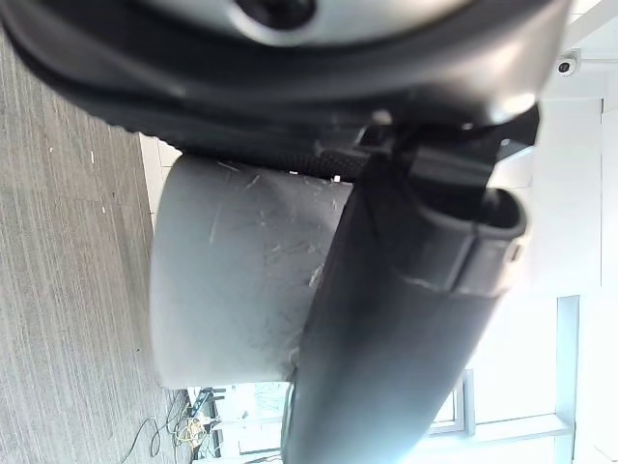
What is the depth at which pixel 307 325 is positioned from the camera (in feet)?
0.241

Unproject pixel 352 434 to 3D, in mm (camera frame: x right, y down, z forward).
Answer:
(8, 47, 72)

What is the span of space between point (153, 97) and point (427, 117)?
4.4cm

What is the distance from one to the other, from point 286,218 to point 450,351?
2.20 inches

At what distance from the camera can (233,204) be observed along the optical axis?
0.087m

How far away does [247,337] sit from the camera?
0.085 metres

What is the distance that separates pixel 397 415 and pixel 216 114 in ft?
0.242

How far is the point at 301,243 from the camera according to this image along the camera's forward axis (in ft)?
0.289

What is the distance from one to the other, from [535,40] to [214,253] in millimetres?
81

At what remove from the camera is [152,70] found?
0.042 metres

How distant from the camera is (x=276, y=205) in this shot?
9.0 centimetres

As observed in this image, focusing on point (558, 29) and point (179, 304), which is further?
point (179, 304)

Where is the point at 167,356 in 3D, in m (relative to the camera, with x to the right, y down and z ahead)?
(-0.046, 0.034, 0.088)

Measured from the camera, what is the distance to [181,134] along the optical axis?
61mm

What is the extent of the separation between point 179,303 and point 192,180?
0.118 feet

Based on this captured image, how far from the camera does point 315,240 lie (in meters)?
0.089

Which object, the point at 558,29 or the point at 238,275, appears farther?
the point at 238,275

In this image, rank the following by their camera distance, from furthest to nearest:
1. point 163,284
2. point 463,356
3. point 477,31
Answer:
1. point 163,284
2. point 463,356
3. point 477,31

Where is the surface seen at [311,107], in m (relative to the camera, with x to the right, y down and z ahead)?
(-0.002, -0.021, 0.045)

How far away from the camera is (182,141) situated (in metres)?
0.070

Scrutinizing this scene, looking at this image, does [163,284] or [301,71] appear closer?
[301,71]

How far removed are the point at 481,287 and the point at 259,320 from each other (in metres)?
0.059

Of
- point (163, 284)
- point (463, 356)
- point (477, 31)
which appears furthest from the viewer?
point (163, 284)
